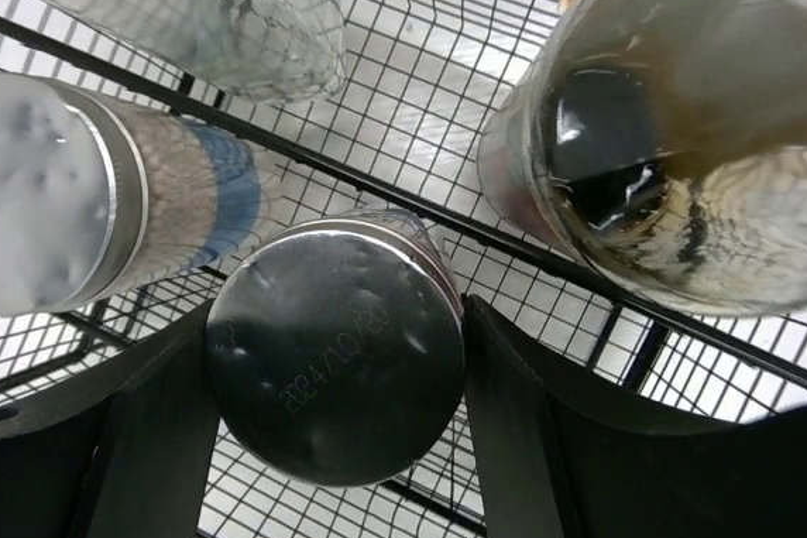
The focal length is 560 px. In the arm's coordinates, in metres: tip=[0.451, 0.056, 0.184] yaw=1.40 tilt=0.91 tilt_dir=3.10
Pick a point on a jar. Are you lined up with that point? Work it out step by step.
Jar: pixel (335, 372)
Where the gripper would land if it went straight down: (345, 307)
Offset right in the image ≈ 0.004 m
Offset up in the image ≈ -0.011 m
Image right, in the arm's axes = (cos(yaw), sin(yaw)) = (cos(1.40), sin(1.40)) = (0.170, 0.985)
Image up, in the arm's axes = (-sin(yaw), cos(yaw)) = (-0.985, 0.170)
Move = offset right × image right + offset up × image up = 0.004 × (0.170, 0.985) + (-0.011) × (-0.985, 0.170) = (0.012, 0.002) m
Goal = tip + move = (0.451, 0.056) + (0.012, 0.002) = (0.463, 0.058) m
Length of the move = √(0.012² + 0.002²) = 0.012 m
Lined up (within 0.02 m)? 0.012 < 0.02, so yes
